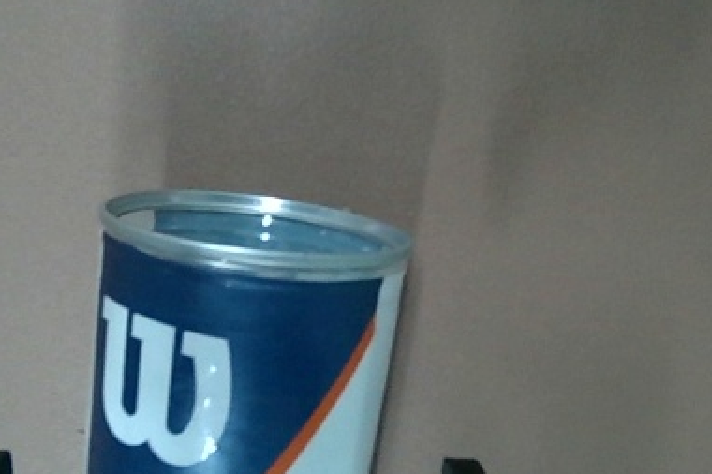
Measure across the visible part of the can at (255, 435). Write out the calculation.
True span ≈ 6.6 cm
Opposite edges: (90, 425), (372, 442)
Span in the image = √((372 − 90)² + (442 − 425)²) = 283 px
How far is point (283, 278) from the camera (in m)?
0.144
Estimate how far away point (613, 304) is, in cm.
21.2
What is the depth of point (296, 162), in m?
0.210
